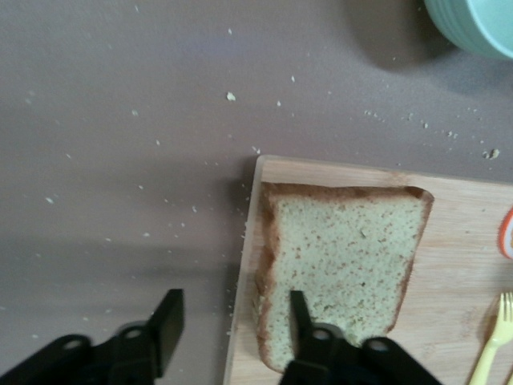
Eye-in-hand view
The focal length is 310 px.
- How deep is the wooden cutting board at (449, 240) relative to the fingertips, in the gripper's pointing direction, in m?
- 0.079 m
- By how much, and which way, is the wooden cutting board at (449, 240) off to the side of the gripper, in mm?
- right 162 mm
